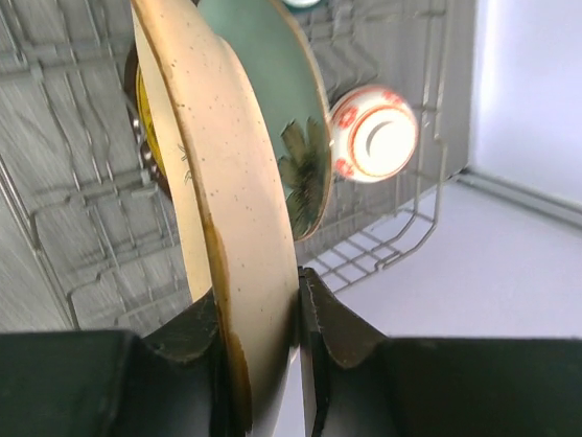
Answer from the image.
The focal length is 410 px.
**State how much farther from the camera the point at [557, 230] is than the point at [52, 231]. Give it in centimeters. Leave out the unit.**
23.0

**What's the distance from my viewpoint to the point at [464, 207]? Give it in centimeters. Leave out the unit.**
67.6

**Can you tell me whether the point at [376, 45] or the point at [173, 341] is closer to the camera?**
point at [173, 341]

